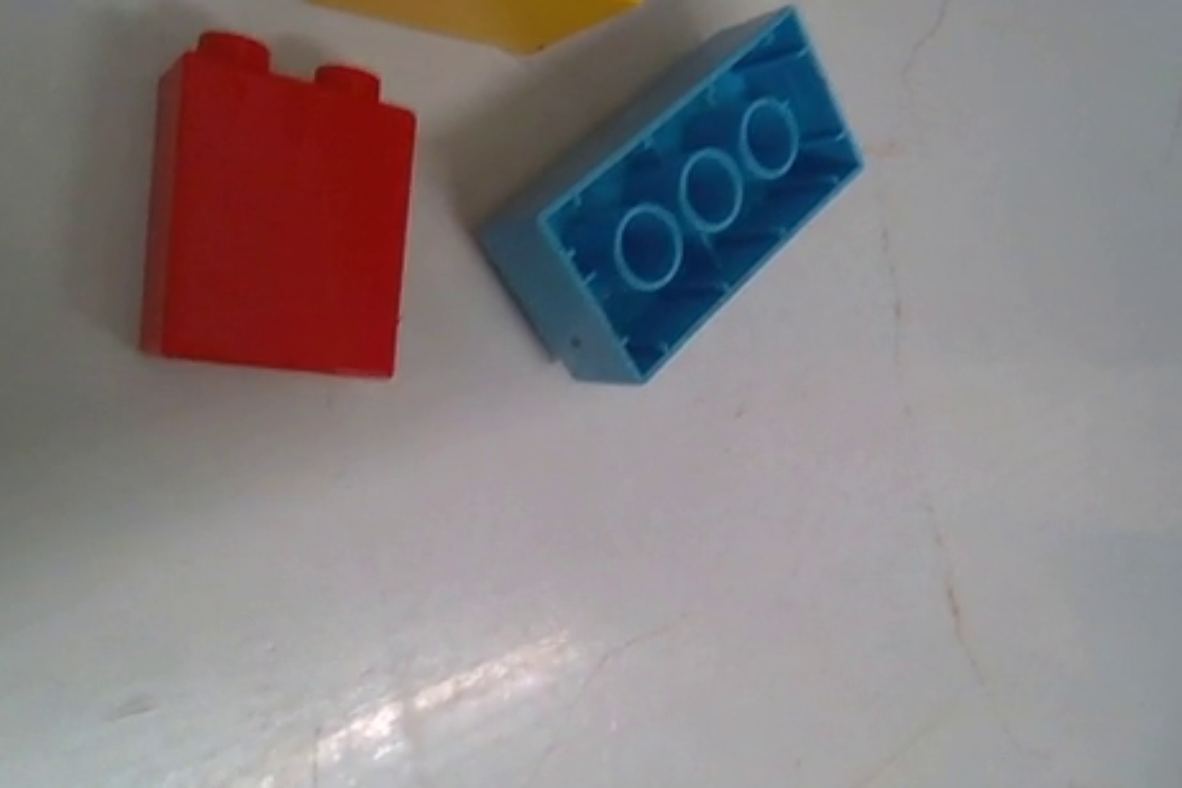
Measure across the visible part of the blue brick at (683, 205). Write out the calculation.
Real size ≈ 6.6 cm
Endpoints: (530, 327), (828, 90)
Size in pixels = √((828 − 530)² + (327 − 90)²) = 381 px
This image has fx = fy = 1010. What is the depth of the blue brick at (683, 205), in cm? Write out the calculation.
Distance from the camera = focal length × real size ÷ size in pixels = 1010 × 6.6 ÷ 381 = 17.5 cm
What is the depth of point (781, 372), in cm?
20.6
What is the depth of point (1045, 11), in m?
0.243
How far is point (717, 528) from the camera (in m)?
0.201
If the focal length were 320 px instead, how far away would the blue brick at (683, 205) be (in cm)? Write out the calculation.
Distance from the camera = focal length × real size ÷ size in pixels = 320 × 6.6 ÷ 381 = 5.5 cm
